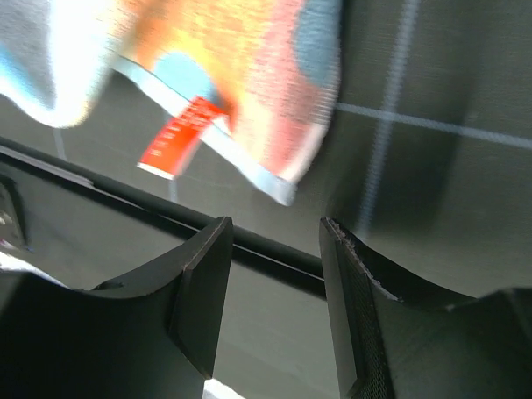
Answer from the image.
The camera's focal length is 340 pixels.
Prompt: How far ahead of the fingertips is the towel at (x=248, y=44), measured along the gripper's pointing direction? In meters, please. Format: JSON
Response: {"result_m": 0.048}

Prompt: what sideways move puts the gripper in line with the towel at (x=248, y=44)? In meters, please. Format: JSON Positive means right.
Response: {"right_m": -0.011}

